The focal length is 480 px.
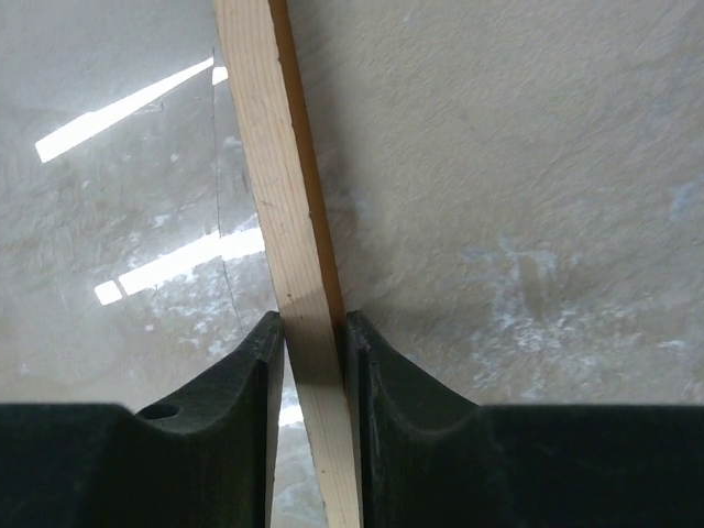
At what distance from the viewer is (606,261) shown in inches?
5.55

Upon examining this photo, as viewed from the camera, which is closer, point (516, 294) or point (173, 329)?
point (516, 294)

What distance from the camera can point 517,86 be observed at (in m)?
0.133

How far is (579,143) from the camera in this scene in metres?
0.135

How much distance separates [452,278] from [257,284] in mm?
63

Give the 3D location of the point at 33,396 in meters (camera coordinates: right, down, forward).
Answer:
(-0.130, 0.054, 0.185)

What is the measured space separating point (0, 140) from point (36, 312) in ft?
0.211

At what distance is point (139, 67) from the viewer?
146 millimetres

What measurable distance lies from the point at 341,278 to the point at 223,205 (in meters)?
0.045

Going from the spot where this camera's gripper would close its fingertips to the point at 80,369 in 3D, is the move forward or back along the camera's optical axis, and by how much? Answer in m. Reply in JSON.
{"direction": "forward", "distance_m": 0.028}

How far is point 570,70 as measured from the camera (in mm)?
131

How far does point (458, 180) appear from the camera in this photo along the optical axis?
0.141 metres

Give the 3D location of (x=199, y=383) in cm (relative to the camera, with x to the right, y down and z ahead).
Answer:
(-2.9, 2.2, 8.8)

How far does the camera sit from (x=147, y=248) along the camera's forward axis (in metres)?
0.161

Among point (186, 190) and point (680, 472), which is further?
point (186, 190)

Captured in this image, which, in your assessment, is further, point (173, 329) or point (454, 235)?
point (173, 329)

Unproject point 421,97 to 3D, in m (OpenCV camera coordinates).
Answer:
(0.019, -0.047, 0.137)

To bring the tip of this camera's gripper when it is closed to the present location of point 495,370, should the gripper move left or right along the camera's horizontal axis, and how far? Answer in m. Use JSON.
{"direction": "right", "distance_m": 0.057}

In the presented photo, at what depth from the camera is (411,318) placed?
0.153 m

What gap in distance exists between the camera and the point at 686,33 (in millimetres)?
125

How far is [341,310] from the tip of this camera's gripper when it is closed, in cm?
0.9

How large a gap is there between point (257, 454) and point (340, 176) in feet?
0.284

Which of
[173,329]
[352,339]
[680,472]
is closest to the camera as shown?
[680,472]

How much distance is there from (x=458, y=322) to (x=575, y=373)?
3.9cm

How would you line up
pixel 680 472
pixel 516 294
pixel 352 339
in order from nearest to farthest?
pixel 680 472 < pixel 352 339 < pixel 516 294

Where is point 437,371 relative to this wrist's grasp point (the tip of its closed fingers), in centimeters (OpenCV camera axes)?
(3.9, 1.7, 0.7)
